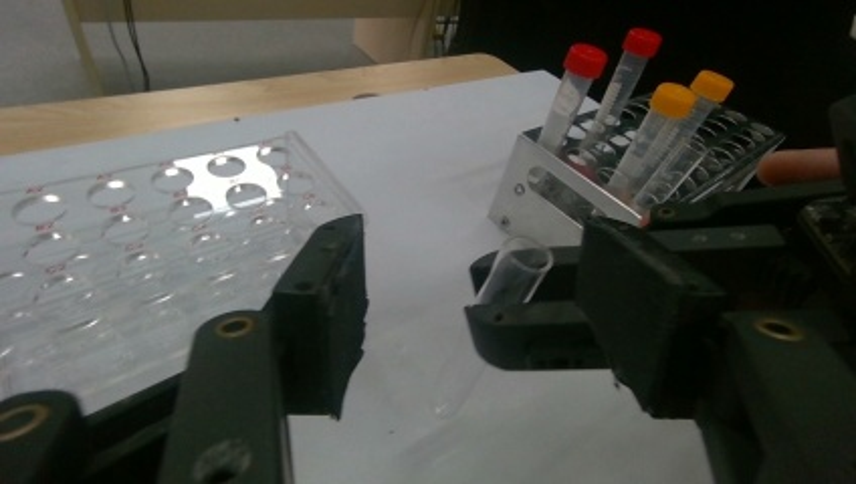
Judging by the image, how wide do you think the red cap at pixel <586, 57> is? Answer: Approx. 2.0 centimetres
